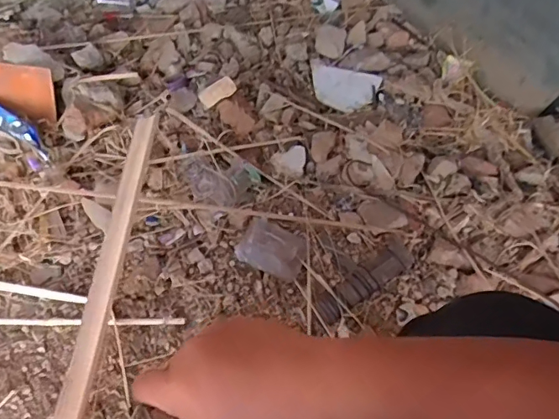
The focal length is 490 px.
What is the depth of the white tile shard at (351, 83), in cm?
117.0
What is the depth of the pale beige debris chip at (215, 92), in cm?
104.0
